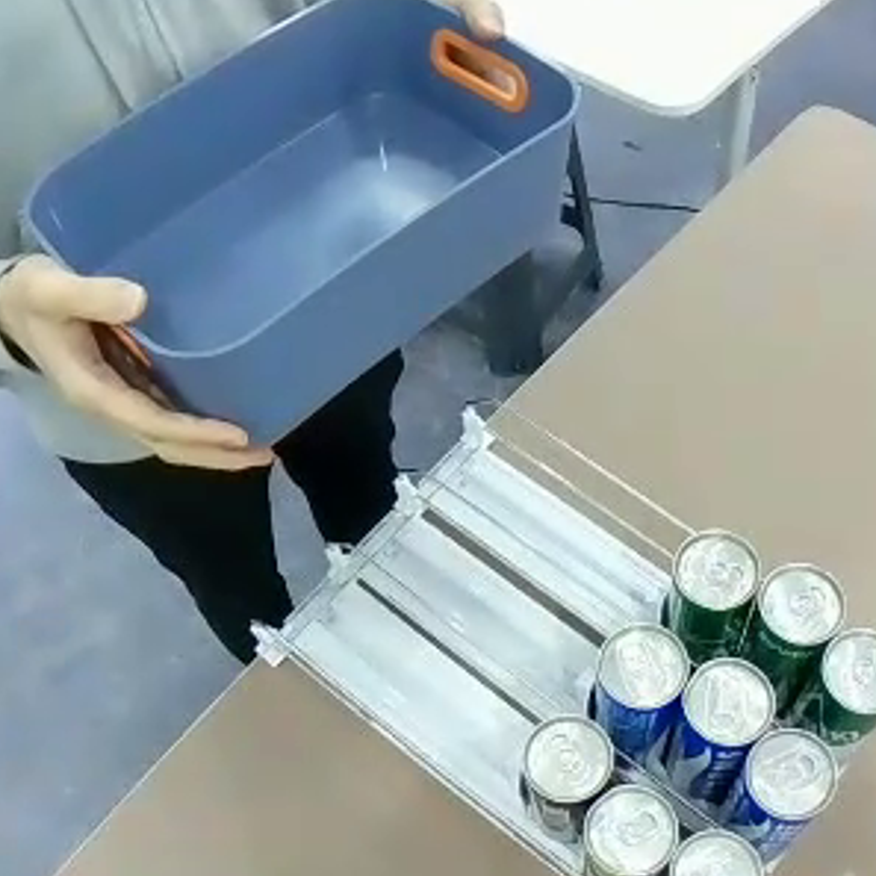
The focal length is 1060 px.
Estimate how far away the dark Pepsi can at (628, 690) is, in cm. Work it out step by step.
True size ≈ 4.6 cm
Opposite edges: (596, 682), (676, 702)
Size in the image = √((676 − 596)² + (702 − 682)²) = 82 px
Depth = focal length × true size ÷ size in the image = 1060 × 4.6 ÷ 82 = 59.5 cm
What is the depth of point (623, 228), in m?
2.055
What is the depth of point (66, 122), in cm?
54.3
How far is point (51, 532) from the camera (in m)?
1.820
